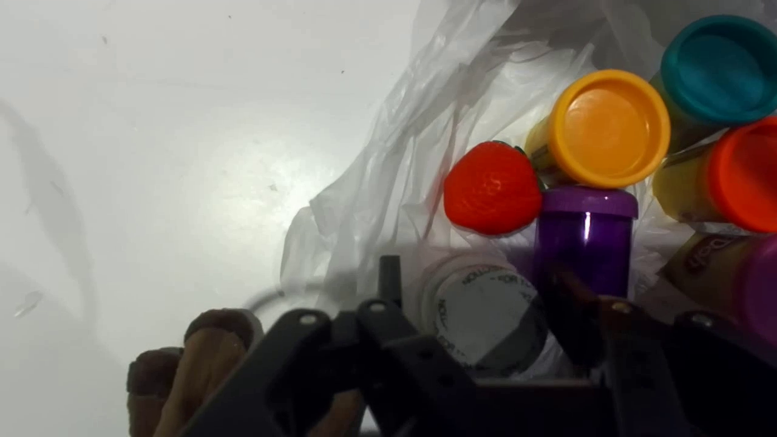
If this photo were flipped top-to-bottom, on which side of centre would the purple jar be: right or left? Right
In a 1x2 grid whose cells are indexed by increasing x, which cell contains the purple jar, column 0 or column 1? Column 1
